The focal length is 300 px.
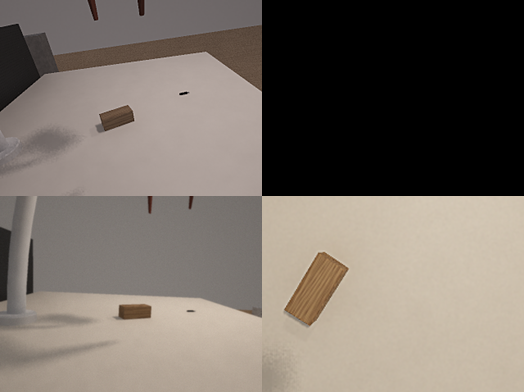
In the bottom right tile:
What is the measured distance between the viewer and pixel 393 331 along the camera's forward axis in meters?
0.428

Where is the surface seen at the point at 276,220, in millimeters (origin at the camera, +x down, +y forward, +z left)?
(-95, 407, 153)

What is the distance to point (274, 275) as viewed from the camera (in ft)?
1.374

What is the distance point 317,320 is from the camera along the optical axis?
0.428m

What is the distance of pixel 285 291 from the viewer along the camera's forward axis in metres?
0.422

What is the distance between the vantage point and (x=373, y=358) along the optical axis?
0.436m

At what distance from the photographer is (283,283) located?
0.420m

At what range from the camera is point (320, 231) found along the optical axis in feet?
1.340

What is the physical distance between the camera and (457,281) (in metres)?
0.415

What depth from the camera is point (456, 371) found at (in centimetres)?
43.7

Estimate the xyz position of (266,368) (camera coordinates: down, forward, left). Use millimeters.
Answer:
(112, 441, 188)
